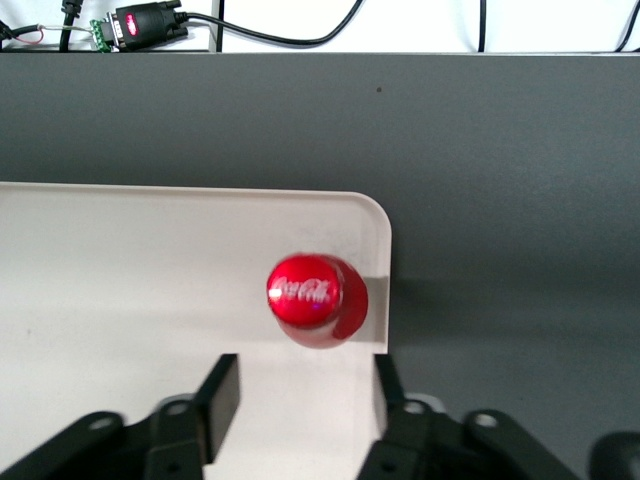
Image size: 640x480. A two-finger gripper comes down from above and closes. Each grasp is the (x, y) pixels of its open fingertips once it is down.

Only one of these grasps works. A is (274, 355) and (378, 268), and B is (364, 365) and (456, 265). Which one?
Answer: A

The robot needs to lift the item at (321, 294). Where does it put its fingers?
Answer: [[283, 342], [358, 259]]

